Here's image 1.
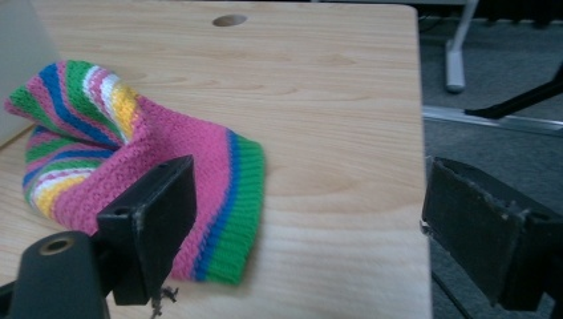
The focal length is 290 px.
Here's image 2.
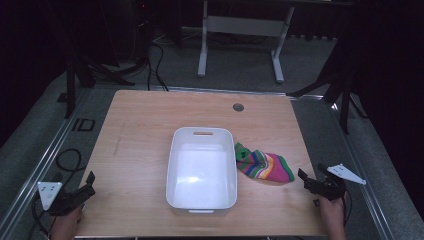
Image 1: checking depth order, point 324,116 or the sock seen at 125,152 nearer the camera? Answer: sock seen at 125,152
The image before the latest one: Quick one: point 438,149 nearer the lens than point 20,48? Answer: No
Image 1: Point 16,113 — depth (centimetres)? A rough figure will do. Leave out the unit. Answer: 20
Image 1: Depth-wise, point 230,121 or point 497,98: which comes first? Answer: point 230,121
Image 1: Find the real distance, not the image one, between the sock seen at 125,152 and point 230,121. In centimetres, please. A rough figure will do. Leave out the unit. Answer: 10
